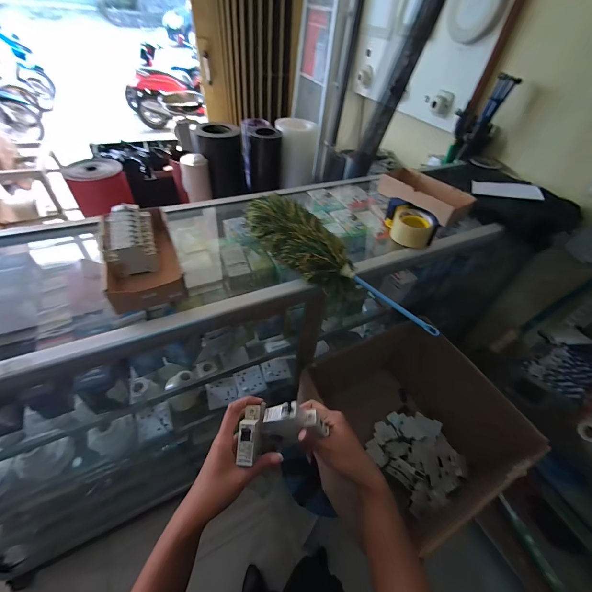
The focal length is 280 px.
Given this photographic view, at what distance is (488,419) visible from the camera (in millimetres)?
806

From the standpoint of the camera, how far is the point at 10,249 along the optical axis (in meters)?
0.637

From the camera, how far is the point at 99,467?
0.783 meters

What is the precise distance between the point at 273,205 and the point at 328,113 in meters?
1.636

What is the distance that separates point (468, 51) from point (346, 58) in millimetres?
794

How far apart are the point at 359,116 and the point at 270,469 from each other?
2.142 m

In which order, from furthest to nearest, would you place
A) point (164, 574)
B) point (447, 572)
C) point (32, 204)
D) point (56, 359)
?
point (32, 204)
point (447, 572)
point (56, 359)
point (164, 574)

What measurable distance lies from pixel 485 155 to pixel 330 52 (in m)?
1.126

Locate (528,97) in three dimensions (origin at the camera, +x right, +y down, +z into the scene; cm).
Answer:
(88.0, -75.3, 105.6)

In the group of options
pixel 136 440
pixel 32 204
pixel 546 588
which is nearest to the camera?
pixel 136 440

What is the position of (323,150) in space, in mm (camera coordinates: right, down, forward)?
(195, -1049, 2010)

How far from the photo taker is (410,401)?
1061 mm

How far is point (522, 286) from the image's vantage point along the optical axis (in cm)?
115.2

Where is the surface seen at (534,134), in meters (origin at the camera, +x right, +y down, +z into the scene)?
(0.910, -0.614, 1.061)

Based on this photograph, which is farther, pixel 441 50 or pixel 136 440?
pixel 441 50

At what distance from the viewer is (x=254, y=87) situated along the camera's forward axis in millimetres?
2321

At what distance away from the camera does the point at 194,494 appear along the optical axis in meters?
0.305

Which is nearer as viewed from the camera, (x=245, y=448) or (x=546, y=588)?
(x=245, y=448)

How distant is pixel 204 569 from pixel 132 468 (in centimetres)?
63.4

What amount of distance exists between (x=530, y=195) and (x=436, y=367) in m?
0.609

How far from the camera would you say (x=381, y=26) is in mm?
1474

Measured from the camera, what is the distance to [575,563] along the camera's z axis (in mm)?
1081

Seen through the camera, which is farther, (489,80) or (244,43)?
(244,43)
